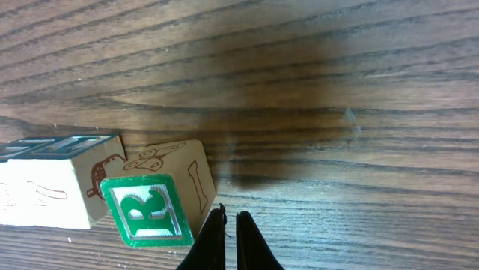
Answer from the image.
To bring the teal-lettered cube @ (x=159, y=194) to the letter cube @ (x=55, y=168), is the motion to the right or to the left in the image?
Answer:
left
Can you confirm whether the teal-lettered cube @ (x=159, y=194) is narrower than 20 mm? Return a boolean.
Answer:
false
